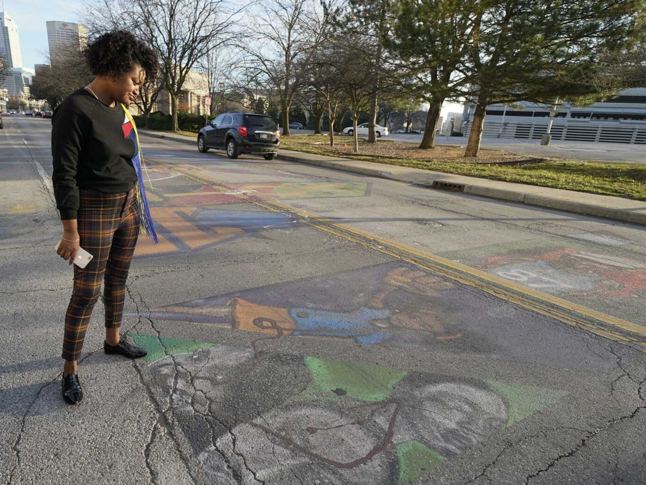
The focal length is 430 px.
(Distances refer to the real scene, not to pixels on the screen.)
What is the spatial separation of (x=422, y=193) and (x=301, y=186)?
301 cm

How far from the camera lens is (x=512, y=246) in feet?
19.7

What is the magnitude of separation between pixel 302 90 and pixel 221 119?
1397 cm

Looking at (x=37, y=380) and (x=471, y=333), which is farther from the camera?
(x=471, y=333)

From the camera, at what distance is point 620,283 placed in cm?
476

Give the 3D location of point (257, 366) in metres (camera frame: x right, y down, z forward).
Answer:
(-0.43, 0.82, 2.79)

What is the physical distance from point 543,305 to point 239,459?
320cm

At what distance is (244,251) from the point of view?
5.19 meters

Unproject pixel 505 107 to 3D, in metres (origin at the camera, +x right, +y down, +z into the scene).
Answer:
(26.21, -19.39, 62.42)

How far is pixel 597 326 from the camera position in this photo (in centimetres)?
367

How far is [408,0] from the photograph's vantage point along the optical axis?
1625cm

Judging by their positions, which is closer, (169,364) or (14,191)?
(169,364)

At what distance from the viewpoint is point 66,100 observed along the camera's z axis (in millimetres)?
2042

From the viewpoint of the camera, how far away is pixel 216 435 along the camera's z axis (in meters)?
2.17

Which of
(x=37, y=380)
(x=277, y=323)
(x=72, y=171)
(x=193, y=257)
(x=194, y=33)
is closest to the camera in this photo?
(x=72, y=171)

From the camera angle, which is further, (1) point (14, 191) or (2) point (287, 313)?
(1) point (14, 191)

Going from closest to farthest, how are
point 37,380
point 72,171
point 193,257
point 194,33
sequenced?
point 72,171 < point 37,380 < point 193,257 < point 194,33

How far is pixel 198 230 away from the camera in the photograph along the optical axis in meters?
5.97

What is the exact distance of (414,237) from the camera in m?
6.18

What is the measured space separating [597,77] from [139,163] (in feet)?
46.7

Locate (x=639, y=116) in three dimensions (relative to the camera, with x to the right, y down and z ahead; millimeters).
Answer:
(42617, -16943, 59195)

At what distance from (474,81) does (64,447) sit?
56.7 feet

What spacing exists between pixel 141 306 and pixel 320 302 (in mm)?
1559
